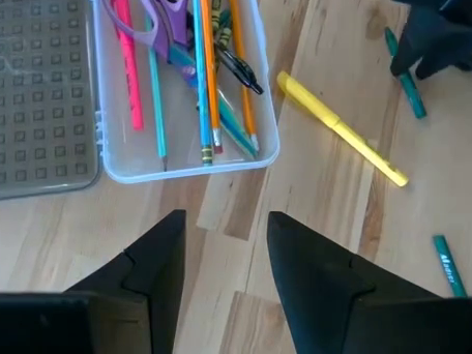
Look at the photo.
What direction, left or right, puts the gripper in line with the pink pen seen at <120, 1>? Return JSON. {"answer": "left"}
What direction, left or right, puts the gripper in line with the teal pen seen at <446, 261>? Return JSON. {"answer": "right"}
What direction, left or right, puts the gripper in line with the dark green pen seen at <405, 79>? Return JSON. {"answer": "right"}
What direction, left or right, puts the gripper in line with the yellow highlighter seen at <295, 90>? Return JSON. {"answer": "right"}
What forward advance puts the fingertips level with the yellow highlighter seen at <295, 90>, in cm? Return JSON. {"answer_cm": 19.1}
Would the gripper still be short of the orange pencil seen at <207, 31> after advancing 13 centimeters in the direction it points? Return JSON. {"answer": true}
